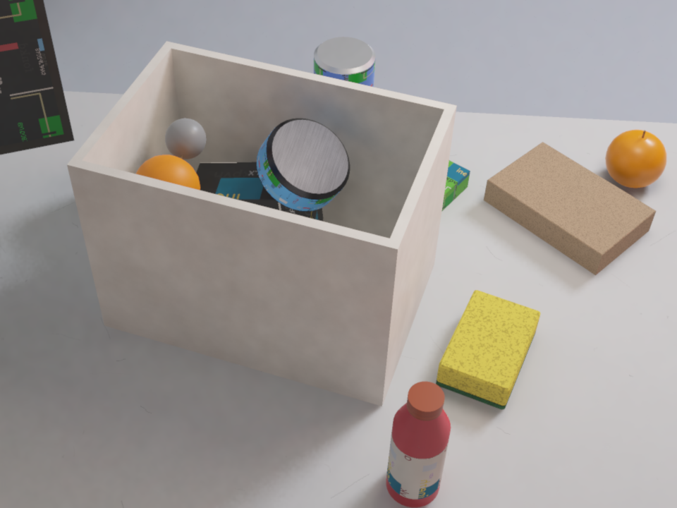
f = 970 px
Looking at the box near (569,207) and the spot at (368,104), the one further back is the box near (569,207).
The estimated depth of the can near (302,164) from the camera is 90.1 cm.
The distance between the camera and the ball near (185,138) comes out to 93.2 cm.
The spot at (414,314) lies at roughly 101.3 cm from the camera.
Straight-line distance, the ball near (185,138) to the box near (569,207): 44.3 cm.
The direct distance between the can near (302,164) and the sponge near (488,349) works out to 25.8 cm.
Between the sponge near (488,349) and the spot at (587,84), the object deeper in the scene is the spot at (587,84).
